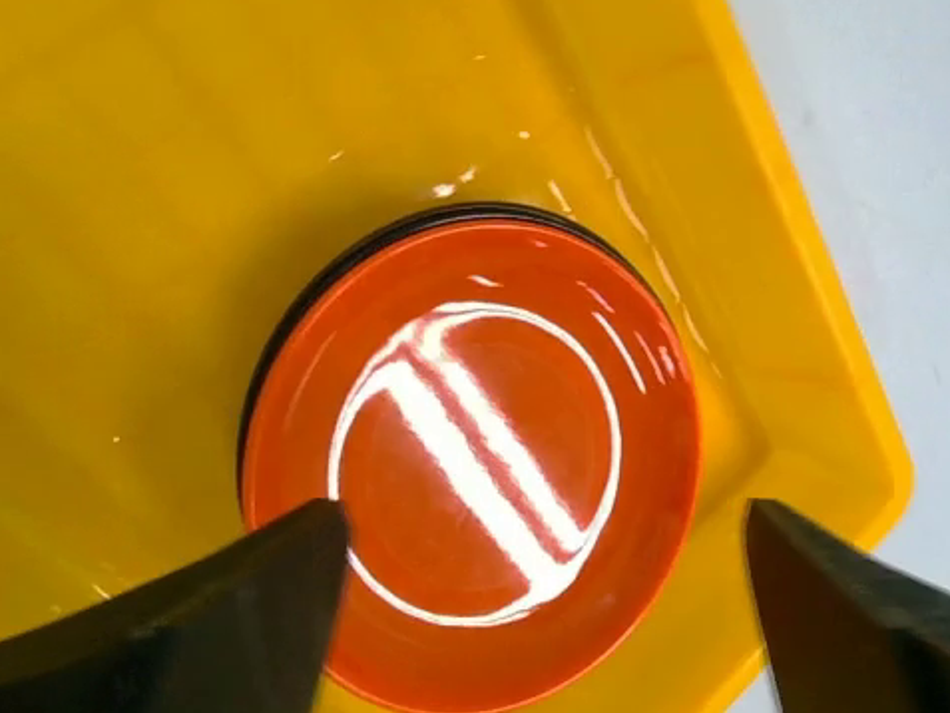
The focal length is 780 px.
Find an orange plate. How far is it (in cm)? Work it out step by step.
Position in the image: (476, 383)
Opposite edges: (360, 245), (592, 663)
Apparent span = √((592 − 360)² + (663 − 245)²) = 478 px
Physical span ≈ 15.0 cm
Distance = focal length × physical span ÷ apparent span = 780 × 15.0 ÷ 478 = 24.5 cm
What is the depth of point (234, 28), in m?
0.205
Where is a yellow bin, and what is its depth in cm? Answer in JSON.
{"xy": [172, 120], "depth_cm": 20.3}
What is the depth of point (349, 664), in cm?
22.0
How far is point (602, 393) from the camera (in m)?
0.254
